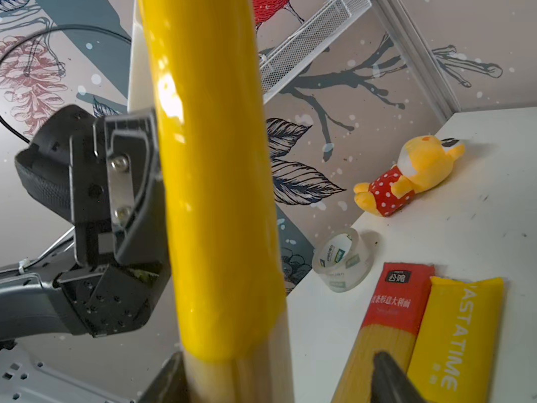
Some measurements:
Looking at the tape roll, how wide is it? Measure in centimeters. 9.5cm
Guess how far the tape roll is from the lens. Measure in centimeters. Roughly 58.2cm from the viewpoint.
